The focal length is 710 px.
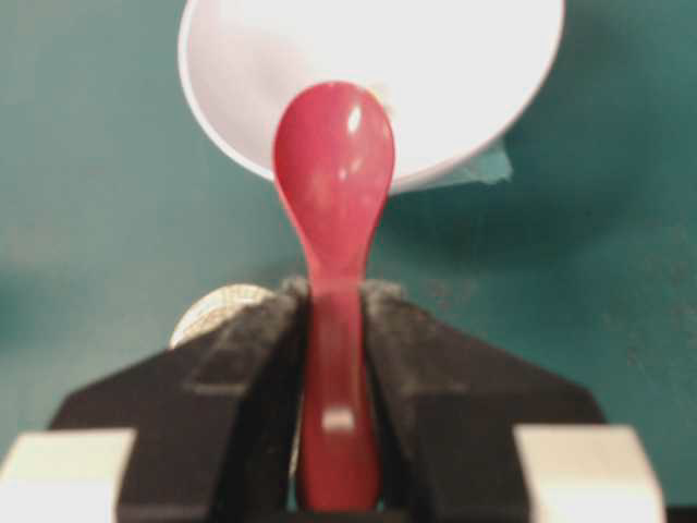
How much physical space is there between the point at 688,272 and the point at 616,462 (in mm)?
235

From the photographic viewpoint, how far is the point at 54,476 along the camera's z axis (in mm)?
72

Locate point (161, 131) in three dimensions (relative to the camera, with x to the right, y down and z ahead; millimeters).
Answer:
(-93, -72, 361)

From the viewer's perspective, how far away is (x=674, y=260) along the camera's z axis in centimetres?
28.5

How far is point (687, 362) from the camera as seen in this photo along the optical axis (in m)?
0.272

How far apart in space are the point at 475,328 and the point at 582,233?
6.0cm

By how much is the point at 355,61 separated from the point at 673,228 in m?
0.161

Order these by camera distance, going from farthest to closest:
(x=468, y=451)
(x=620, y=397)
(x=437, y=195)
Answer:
(x=437, y=195), (x=620, y=397), (x=468, y=451)

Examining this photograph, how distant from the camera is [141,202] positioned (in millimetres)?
349

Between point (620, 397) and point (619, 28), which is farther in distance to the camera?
point (619, 28)

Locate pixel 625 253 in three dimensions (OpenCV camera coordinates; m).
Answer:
(0.116, -0.008, 0.291)

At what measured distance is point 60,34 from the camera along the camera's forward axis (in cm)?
39.7

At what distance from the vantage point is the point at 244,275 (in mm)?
327

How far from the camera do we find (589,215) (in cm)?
30.2

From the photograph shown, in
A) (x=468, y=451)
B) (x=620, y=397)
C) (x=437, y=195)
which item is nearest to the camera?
(x=468, y=451)

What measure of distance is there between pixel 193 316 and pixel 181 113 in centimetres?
12.6

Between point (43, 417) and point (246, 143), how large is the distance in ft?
0.527

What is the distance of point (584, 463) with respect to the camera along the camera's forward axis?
75 millimetres

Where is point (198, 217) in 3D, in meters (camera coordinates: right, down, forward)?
(-0.070, -0.026, 0.341)

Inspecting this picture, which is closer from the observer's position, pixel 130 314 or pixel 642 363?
pixel 642 363

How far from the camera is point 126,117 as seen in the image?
0.368 meters

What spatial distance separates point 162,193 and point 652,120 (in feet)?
0.756

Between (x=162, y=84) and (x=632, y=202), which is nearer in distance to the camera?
(x=632, y=202)
